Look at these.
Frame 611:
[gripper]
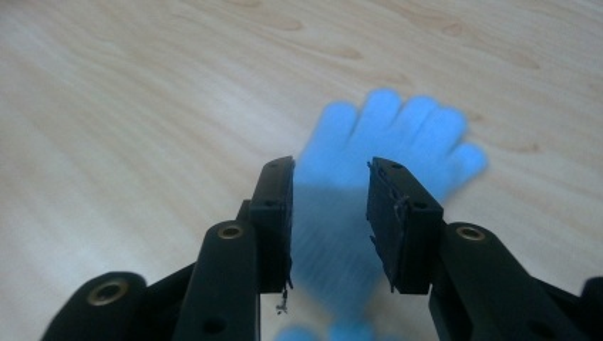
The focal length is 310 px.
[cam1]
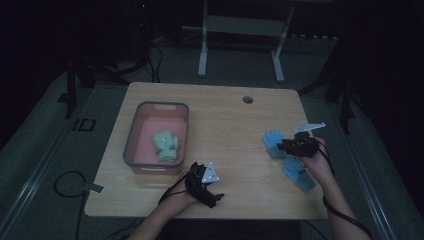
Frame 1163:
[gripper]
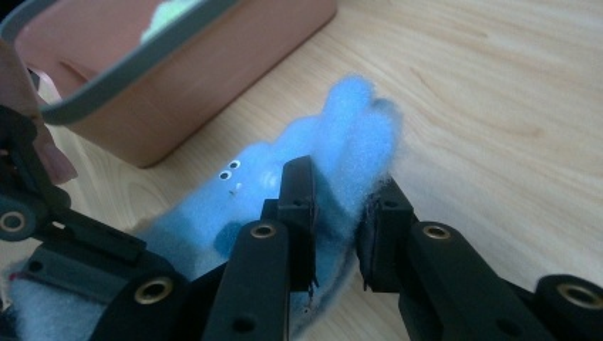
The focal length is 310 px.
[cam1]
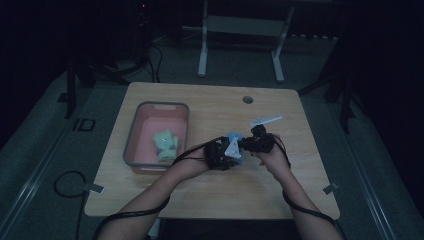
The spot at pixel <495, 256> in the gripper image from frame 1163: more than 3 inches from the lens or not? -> yes
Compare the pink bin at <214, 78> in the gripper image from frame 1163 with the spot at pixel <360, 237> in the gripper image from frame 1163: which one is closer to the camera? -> spot at pixel <360, 237> in the gripper image from frame 1163
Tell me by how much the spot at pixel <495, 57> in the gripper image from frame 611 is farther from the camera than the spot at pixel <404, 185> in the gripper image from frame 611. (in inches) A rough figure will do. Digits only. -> 5
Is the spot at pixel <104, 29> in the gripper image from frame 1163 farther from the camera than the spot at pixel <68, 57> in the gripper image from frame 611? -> yes
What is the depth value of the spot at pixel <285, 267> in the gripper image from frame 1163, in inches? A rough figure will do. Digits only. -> 2
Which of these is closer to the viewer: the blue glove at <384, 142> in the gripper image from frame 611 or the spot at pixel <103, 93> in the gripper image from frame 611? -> blue glove at <384, 142> in the gripper image from frame 611
